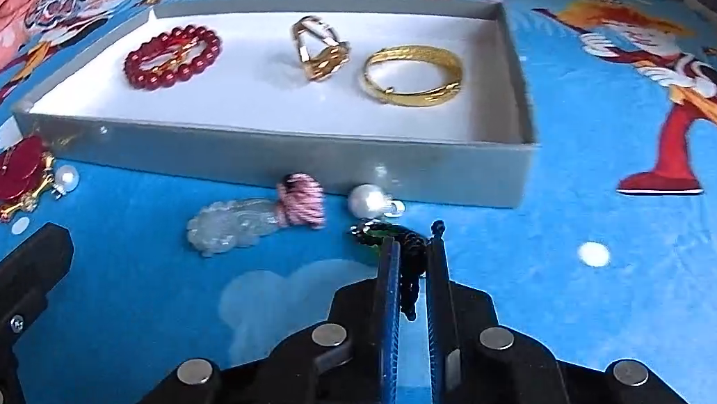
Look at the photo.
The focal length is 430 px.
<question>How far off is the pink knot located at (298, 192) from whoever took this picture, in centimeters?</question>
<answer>Roughly 15.5 cm from the viewpoint.</answer>
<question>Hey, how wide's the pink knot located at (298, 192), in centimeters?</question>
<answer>1.7 cm or so.</answer>
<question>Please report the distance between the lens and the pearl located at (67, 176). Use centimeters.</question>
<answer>The depth is 16.6 cm.</answer>
